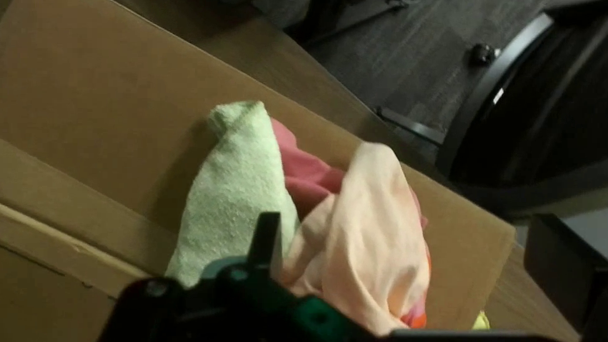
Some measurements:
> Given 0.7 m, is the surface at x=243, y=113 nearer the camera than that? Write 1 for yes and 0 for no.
1
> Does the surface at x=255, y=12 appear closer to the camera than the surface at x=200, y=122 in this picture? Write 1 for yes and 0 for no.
0
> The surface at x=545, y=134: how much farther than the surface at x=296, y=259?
roughly 0.398 m
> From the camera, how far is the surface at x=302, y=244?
roughly 0.316 m
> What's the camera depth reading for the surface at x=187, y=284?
roughly 0.335 m
